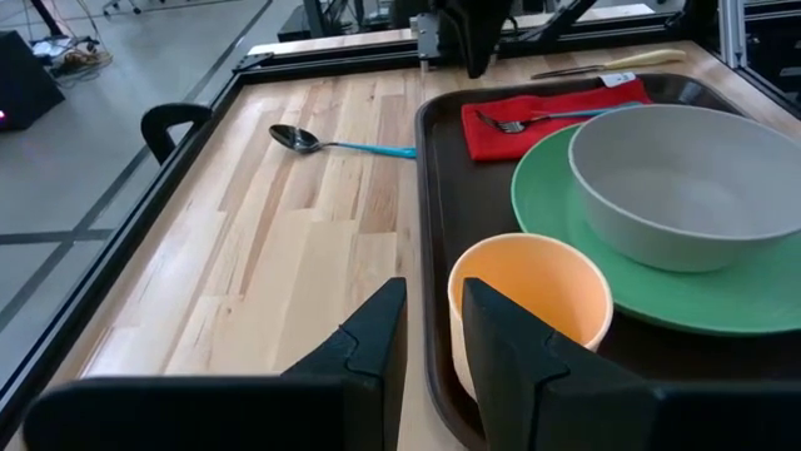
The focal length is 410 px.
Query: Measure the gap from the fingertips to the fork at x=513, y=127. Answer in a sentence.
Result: Measured from the fingertips, the fork at x=513, y=127 is 16.7 inches away.
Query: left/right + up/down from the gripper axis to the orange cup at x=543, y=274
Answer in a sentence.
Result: The alignment correction needed for the orange cup at x=543, y=274 in the gripper's frame is 3.1 inches right and 2.4 inches down.
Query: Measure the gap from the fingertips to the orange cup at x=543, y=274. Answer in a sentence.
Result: Measured from the fingertips, the orange cup at x=543, y=274 is 6.7 inches away.
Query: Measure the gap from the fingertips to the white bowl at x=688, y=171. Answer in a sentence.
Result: Measured from the fingertips, the white bowl at x=688, y=171 is 14.8 inches away.
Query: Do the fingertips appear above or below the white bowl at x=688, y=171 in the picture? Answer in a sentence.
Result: In the picture, the fingertips are below the white bowl at x=688, y=171.
